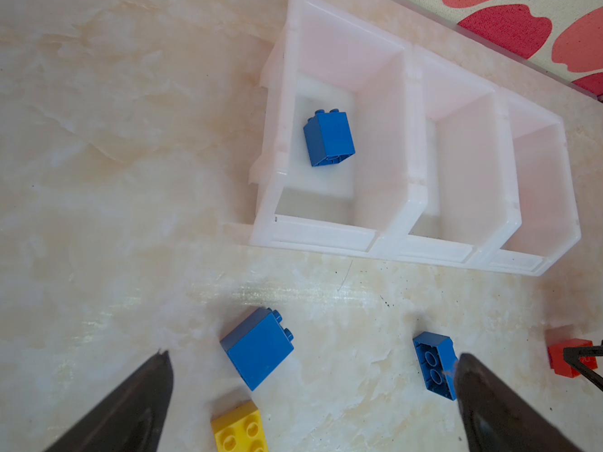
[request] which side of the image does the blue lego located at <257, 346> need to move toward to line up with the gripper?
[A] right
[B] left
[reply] [A]
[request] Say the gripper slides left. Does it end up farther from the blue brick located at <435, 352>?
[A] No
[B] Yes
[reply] [B]
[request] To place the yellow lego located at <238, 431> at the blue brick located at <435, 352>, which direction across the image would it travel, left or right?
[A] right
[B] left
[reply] [A]
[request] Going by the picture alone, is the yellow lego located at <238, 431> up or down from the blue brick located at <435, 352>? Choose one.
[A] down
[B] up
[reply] [A]
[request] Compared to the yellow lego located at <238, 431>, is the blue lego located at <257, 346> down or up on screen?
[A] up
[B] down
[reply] [A]
